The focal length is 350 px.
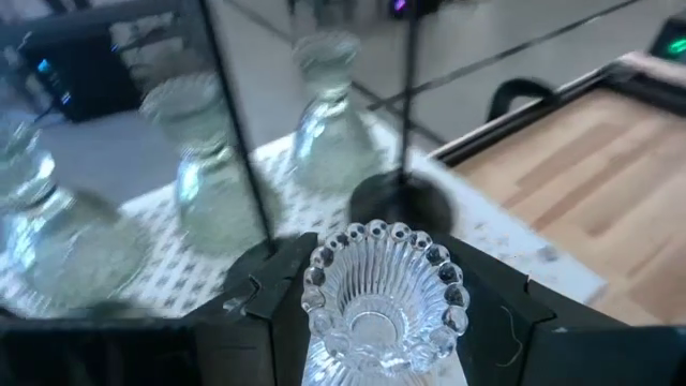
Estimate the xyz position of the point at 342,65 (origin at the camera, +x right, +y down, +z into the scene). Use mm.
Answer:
(-2, -78, 209)

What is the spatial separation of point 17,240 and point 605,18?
4338mm

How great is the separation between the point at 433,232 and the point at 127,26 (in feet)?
10.283

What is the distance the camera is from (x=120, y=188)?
1.848m

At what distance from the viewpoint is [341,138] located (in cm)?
23.7

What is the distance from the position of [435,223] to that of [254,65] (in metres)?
2.968

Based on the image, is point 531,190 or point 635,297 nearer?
point 635,297

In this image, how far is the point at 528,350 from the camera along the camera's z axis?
2.37 inches

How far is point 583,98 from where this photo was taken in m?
0.611

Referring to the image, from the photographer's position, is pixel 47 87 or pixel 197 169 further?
pixel 47 87

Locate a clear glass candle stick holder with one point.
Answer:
[381,296]

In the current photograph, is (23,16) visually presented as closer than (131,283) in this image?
No

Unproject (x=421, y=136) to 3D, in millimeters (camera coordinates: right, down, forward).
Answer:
(455, -352, 2069)

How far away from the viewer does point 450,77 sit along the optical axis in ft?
8.453

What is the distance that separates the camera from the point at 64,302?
0.614 feet

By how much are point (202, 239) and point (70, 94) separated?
8.911ft

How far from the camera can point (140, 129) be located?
2.245m

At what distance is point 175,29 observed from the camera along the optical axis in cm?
273.4
